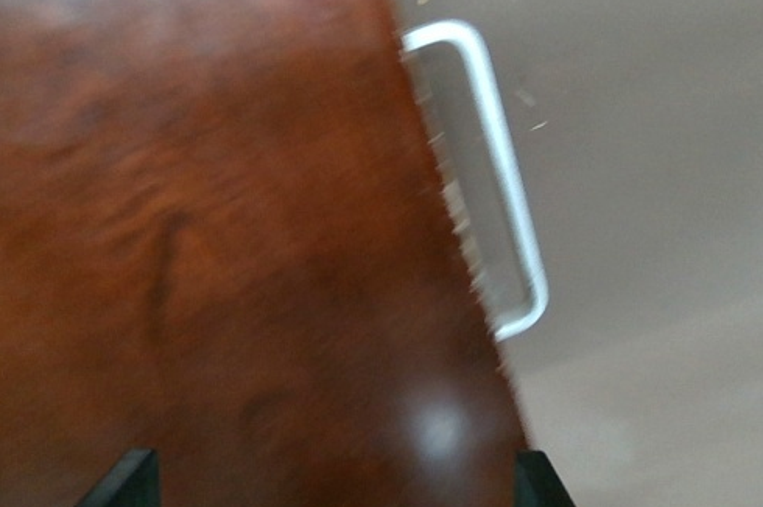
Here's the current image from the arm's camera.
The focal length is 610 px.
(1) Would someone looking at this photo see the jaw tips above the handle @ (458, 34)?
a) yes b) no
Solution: b)
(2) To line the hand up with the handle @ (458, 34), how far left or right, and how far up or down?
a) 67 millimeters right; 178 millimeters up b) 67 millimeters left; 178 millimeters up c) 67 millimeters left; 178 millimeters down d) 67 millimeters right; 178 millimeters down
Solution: a)
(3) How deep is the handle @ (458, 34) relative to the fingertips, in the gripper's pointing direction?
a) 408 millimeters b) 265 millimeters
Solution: b)
